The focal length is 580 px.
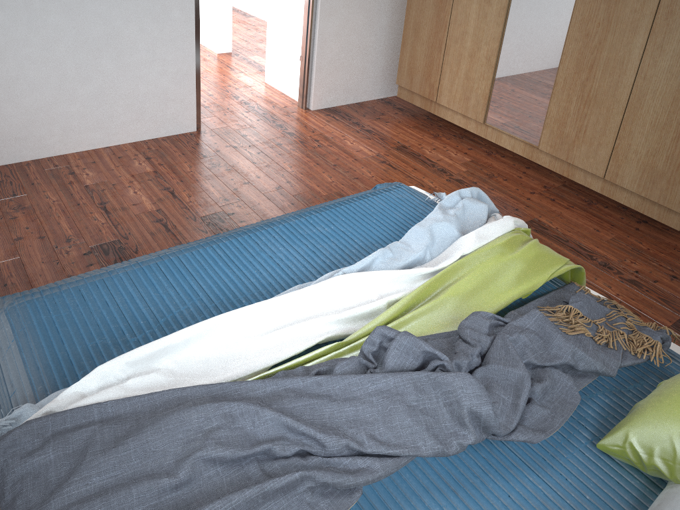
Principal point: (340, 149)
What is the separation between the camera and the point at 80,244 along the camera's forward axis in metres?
2.64

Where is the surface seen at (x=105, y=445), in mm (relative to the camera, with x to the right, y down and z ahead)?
(-513, 647, 1270)

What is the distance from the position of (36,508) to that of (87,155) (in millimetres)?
2552

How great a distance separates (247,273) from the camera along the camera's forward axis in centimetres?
207

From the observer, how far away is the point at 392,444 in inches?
52.4

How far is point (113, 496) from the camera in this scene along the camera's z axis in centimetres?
116

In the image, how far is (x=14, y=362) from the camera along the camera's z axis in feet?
5.37

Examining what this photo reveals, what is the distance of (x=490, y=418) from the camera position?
1373mm

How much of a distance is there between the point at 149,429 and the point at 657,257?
2666 mm

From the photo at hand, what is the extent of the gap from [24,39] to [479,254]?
2.56 m

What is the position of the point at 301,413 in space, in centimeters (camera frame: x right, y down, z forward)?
(-9, 63, 138)

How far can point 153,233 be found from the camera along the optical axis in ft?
9.09

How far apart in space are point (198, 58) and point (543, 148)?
88.3 inches

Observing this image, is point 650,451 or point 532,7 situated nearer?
point 650,451

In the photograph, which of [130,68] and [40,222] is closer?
[40,222]

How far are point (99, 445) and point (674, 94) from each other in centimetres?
286

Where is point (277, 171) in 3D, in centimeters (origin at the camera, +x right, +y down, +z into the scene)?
(-38, 13, 347)

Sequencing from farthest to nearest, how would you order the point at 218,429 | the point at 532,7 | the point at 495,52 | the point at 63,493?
the point at 495,52
the point at 532,7
the point at 218,429
the point at 63,493

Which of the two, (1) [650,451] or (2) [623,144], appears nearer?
(1) [650,451]

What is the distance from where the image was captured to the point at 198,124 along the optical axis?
3936 mm

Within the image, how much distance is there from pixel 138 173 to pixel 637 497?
2743 millimetres

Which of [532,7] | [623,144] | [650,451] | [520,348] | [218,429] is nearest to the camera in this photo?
[218,429]

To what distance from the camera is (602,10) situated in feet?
10.1
